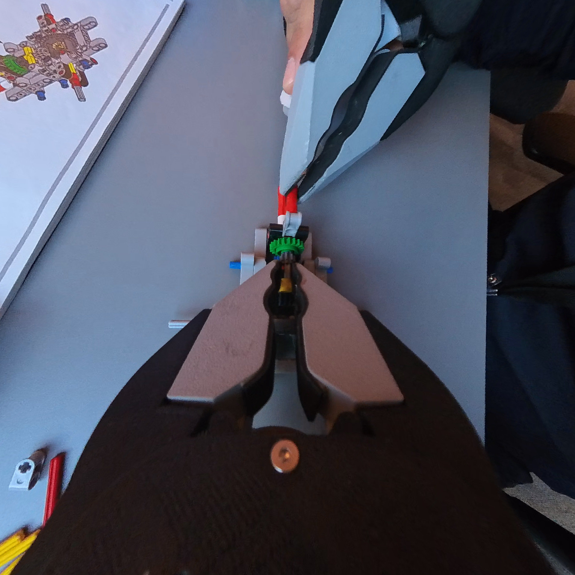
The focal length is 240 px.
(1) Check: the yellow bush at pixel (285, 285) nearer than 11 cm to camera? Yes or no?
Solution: No
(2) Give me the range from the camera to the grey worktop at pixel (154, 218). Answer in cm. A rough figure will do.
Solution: 16
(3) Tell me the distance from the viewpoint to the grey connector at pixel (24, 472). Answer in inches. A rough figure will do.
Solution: 5
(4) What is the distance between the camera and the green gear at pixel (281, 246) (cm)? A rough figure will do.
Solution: 15
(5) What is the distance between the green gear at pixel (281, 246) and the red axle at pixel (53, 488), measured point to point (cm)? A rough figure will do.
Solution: 17
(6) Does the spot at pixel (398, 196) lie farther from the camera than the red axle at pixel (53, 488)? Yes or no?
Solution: Yes
